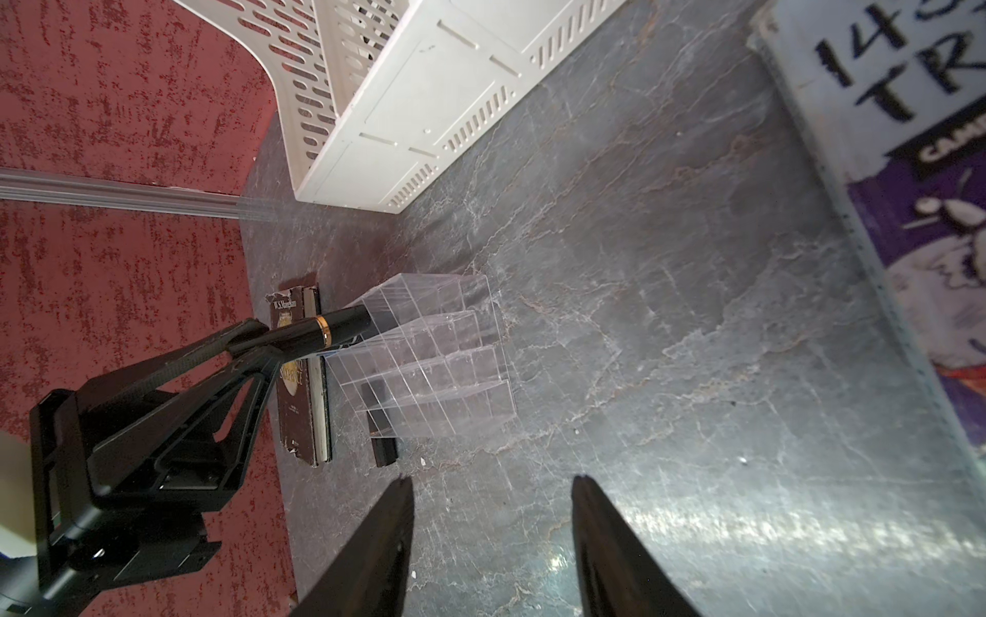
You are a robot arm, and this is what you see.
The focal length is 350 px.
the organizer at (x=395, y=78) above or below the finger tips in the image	above
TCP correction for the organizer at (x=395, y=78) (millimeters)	49 left and 104 up
